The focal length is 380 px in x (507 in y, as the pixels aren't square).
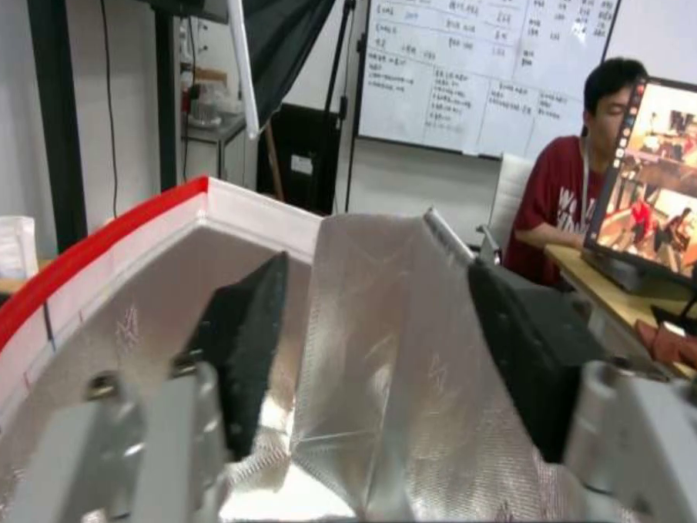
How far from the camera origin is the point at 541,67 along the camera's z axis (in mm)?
2222

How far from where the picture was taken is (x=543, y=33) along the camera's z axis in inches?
85.23

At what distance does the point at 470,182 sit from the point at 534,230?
1202mm

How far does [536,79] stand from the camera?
2242 mm

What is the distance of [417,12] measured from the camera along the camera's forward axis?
6.932ft

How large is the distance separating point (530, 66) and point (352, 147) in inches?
44.07

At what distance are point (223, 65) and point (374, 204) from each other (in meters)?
1.171

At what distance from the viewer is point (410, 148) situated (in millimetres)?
2505

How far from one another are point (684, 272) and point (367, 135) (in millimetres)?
1665

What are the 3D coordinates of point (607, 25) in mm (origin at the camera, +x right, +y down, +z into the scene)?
(1502, -1027, 2161)

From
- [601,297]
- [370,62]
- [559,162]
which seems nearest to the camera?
[601,297]

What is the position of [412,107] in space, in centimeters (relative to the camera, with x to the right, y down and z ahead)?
(38.6, -70.4, 228.1)

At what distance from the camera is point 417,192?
2609 mm

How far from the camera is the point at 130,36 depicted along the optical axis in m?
1.043

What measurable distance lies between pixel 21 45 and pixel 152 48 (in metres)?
0.543

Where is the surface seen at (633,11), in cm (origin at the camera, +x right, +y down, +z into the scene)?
(166.7, -109.6, 217.9)

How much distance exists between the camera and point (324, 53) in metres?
2.326

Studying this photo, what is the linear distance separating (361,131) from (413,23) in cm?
54.2

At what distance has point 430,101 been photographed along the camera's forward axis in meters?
2.270

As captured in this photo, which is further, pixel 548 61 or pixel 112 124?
pixel 548 61

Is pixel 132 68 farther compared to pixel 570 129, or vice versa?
pixel 570 129

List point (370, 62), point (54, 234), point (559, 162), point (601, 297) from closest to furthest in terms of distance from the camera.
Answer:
point (54, 234)
point (601, 297)
point (559, 162)
point (370, 62)

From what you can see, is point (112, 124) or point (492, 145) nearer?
point (112, 124)
